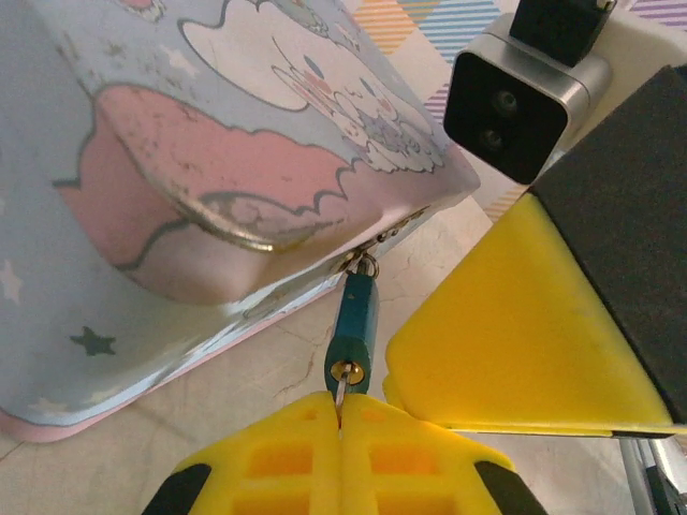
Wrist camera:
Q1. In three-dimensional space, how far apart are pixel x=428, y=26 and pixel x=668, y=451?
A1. ~620 mm

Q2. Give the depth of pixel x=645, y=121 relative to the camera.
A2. ~61 mm

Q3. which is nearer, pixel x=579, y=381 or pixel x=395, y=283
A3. pixel x=579, y=381

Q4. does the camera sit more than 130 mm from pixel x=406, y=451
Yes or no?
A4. no

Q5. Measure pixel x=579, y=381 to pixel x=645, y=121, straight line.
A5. ~39 mm

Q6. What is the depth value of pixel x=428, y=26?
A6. ~595 mm

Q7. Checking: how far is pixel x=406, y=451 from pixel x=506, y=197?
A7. ~586 mm

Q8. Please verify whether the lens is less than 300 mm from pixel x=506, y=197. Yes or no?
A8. no

